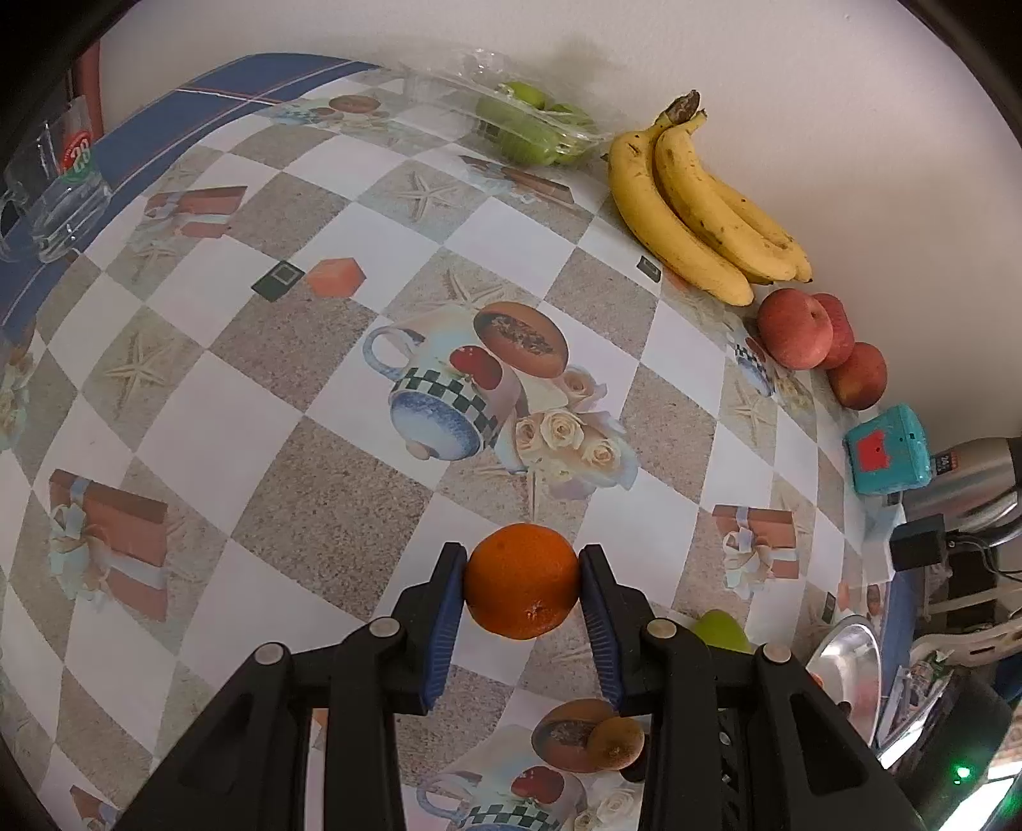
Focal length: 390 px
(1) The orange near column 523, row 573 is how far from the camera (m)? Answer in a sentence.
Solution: The orange near column 523, row 573 is at a depth of 0.112 m.
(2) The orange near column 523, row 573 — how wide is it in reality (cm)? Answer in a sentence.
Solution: For the orange near column 523, row 573, the width is 3.6 cm.
